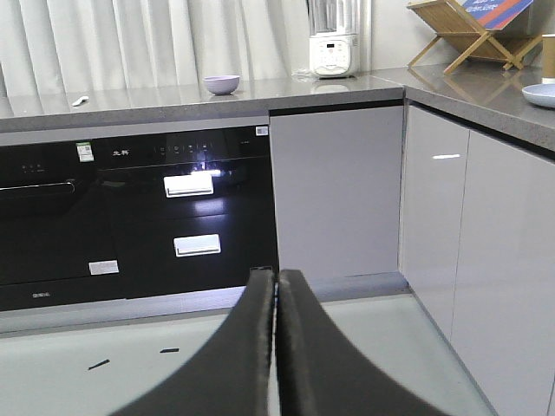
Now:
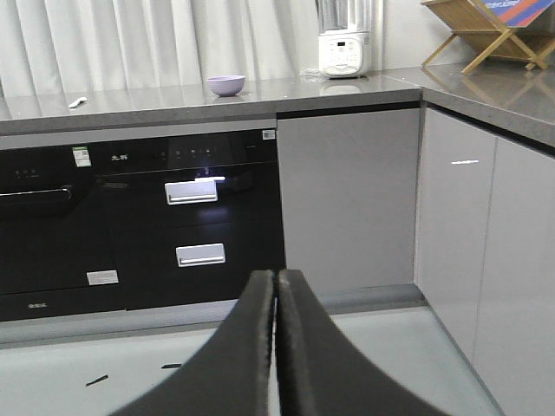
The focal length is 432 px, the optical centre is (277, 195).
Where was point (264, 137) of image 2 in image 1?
[258, 133]
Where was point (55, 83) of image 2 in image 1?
[57, 83]
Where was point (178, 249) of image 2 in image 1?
[175, 239]
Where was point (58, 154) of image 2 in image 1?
[63, 150]
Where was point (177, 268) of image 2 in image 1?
[174, 258]
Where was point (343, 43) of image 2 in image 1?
[333, 45]
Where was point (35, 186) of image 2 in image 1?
[41, 180]
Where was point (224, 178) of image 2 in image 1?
[219, 172]
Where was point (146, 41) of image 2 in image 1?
[144, 42]
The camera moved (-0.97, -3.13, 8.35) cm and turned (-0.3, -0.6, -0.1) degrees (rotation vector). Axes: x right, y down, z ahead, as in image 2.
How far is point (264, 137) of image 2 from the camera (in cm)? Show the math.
Same point in image 1: (258, 133)
Lens distortion: small
With the camera's turn undone = (258, 133) rotated by (0.3, 0.6, 0.1) degrees = (263, 131)
Disparity in y = 131 − 137 = -6 px, too small to triangulate
Depth ≈ 137.5 cm
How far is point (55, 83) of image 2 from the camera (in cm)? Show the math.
Same point in image 1: (57, 83)
Lens distortion: small
With the camera's turn undone = (57, 83) rotated by (0.3, 0.6, 0.1) degrees = (63, 81)
Disparity in x = 63 − 55 = 8 px, too small to triangulate
Depth ≈ 187.9 cm
